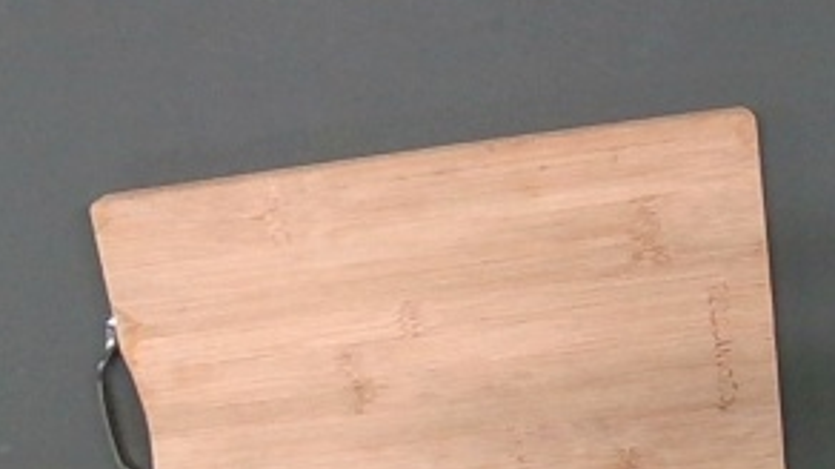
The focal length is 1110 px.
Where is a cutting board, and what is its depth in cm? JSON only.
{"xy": [456, 367], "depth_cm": 56.2}
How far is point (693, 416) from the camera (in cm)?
56.5
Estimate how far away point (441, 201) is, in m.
0.54
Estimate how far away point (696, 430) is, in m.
0.57
